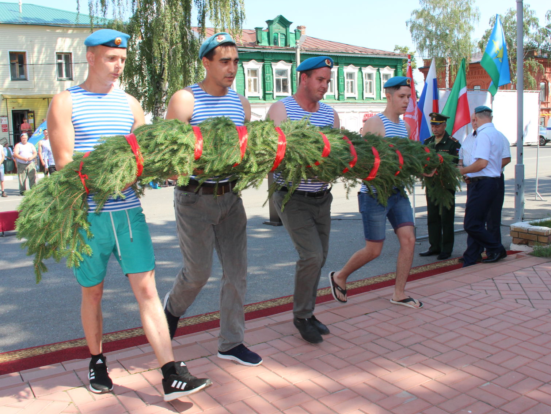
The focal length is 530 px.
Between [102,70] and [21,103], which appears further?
[21,103]

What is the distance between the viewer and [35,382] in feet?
10.8

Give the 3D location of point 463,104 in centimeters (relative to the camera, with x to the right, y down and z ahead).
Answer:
(276, -150, 775)

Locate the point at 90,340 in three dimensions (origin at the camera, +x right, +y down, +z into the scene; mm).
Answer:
(-1080, 777, 3121)

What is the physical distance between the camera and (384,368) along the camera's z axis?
335cm

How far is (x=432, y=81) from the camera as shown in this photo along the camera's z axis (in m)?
7.94

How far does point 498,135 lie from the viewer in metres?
5.94

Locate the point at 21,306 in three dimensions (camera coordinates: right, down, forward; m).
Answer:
(-2.41, 0.95, 5.10)

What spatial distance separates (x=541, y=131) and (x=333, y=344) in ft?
136

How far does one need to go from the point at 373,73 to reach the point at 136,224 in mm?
41153

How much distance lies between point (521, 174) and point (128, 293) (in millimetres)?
5445

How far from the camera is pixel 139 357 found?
3600mm

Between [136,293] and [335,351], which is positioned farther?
[335,351]

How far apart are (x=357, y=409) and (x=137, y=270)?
4.69ft

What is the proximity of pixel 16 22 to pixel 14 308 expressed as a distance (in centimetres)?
3037

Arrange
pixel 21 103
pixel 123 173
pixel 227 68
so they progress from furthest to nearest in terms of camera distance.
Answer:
pixel 21 103, pixel 227 68, pixel 123 173

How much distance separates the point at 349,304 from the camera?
460 centimetres

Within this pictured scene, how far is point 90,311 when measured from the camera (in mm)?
3051

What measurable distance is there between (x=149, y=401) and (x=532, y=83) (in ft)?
181

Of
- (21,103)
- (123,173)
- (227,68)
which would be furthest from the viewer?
(21,103)

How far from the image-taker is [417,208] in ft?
35.3

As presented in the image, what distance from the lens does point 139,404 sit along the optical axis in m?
2.99
